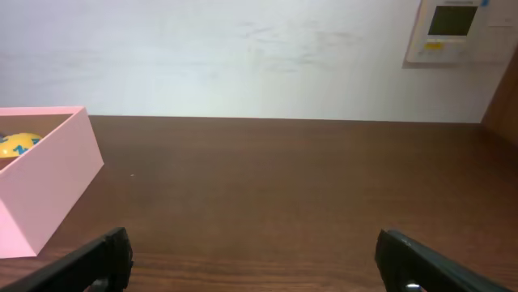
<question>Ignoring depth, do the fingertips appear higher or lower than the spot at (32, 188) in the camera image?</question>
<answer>In the camera image, the fingertips appear lower than the spot at (32, 188).</answer>
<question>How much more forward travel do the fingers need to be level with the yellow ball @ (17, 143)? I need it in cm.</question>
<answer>25.6 centimeters forward.</answer>
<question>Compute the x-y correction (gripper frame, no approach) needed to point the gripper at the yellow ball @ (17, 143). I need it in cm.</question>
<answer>It's 33.5 centimeters left and 7.7 centimeters down.</answer>
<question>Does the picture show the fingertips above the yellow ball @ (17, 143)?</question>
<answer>No.</answer>
